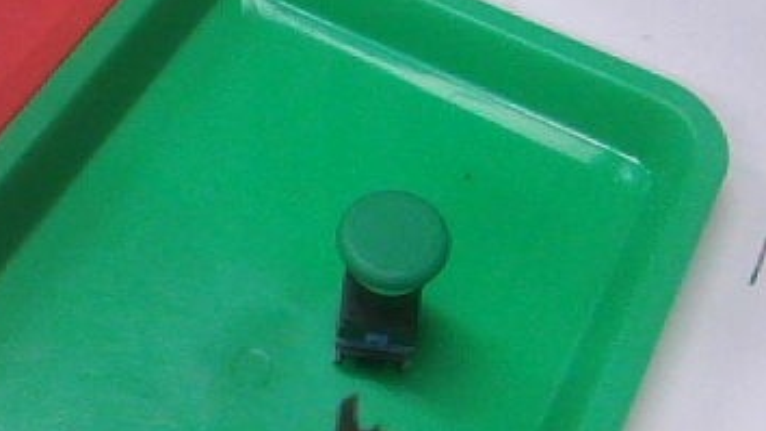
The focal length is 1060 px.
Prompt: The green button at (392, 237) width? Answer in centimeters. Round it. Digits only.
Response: 4

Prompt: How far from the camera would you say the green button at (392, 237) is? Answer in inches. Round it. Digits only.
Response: 14

